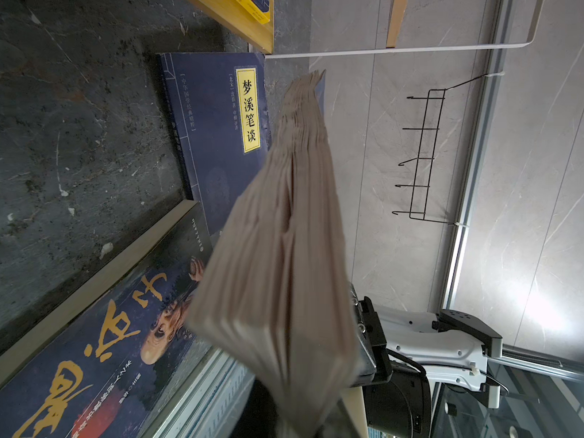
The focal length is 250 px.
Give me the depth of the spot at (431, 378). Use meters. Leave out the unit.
0.354
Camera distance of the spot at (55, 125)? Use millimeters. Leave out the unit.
154
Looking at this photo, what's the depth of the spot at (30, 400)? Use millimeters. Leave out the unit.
145
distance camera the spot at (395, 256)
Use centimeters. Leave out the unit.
80.7
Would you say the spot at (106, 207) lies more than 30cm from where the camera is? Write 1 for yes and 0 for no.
0
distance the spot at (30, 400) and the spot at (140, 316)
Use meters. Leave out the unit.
0.075
